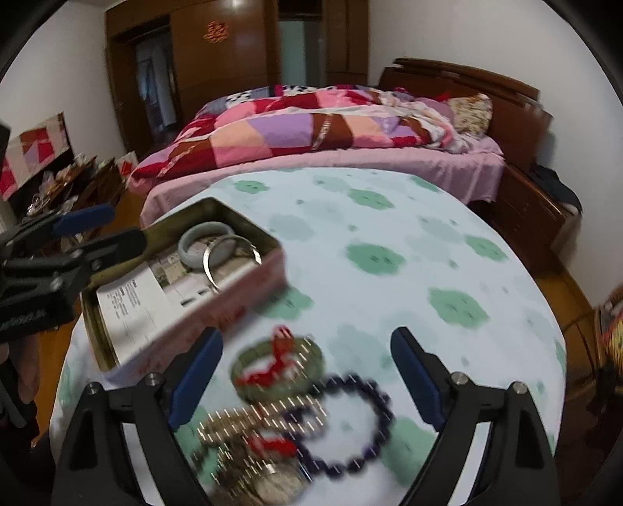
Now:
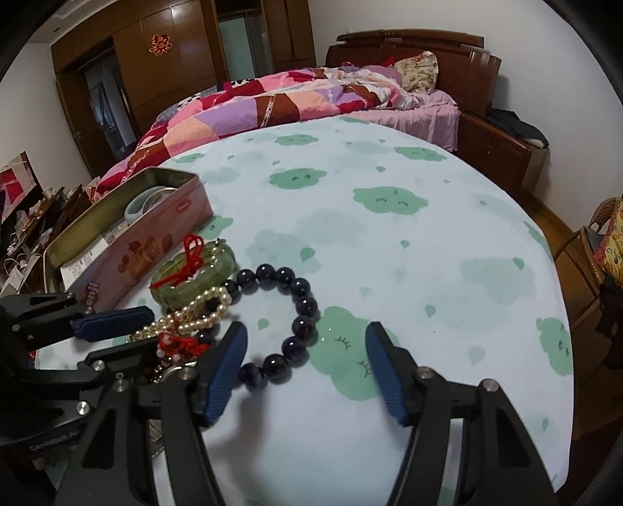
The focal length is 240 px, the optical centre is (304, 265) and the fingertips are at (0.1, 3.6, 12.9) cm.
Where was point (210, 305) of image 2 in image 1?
[301, 410]
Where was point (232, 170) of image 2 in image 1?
[304, 224]
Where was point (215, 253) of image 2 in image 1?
[306, 355]
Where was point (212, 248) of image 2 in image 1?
[303, 346]
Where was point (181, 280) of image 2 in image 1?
[270, 380]
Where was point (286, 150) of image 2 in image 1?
[361, 212]
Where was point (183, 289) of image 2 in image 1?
[274, 392]
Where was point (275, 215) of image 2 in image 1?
[356, 305]
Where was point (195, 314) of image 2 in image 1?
[285, 415]
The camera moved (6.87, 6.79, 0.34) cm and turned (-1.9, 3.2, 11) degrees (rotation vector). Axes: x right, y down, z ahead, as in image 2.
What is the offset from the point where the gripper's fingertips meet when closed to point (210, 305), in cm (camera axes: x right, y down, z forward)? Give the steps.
Match in image 1: (301, 410)
Lens distortion: too large to triangulate
Estimated depth ≈ 14.6 cm
Right of the camera ≈ -6.1 cm
Down from the camera ≈ 2.6 cm
From the fingertips = (right, down, depth) − fingertips = (-6.1, 2.6, 14.6) − (0.1, 3.6, 12.9) = (-6.2, -1.0, 1.7) cm
If I closed now, would that point be between the fingertips? no
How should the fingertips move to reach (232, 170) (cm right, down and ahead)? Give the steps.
Match in image 1: (304, 224)
Lens distortion: too large to triangulate
Estimated depth ≈ 29.4 cm
Right of the camera ≈ -9.7 cm
Down from the camera ≈ -12.8 cm
From the fingertips = (right, down, depth) − fingertips = (-9.7, -12.8, 29.4) − (0.1, 3.6, 12.9) = (-9.8, -16.4, 16.5) cm
If I closed now, would that point be between the fingertips? no
